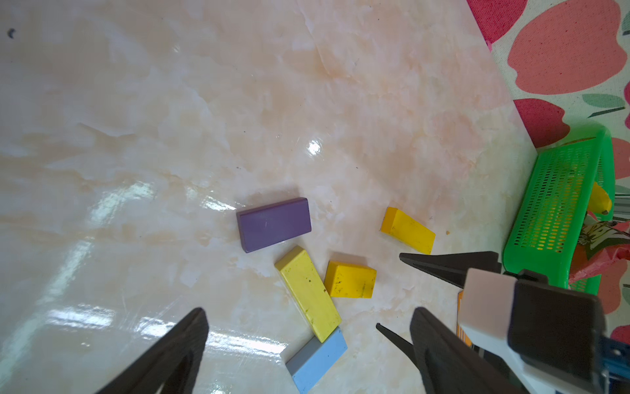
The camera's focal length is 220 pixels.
Please estimate how far the purple block @ x=272, y=223 lies ahead of the gripper tips along its pointing axis. (in mm)
Something like 88 mm.

Tell me whether the purple block @ x=272, y=223 is left or right of the end effector.
Hmm, left.

How far apart are the jaw tips and the long yellow block @ x=296, y=267? (in mm)
101 mm away.

